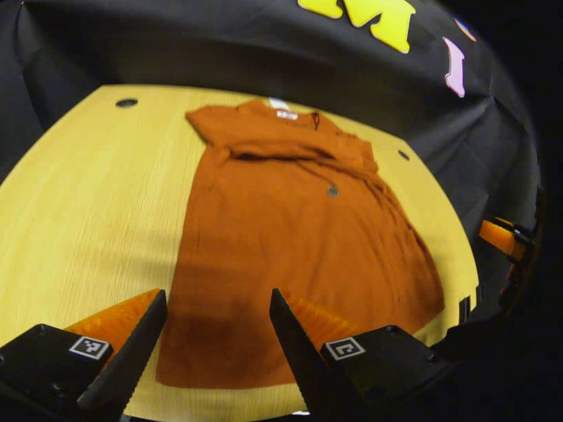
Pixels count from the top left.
- At what distance from the camera does the rust-orange garment near (x=295, y=249) appear?
- 249 millimetres.
- Which is the more distant of the surface at (x=361, y=154) and the surface at (x=116, y=238)?
- The surface at (x=361, y=154).
- The wooden table near (x=73, y=214) — depth?
- 170 millimetres.
- From the camera, how far is the surface at (x=233, y=191)?
- 273 millimetres.
- camera to the surface at (x=194, y=171) distance pls
- 278 millimetres.
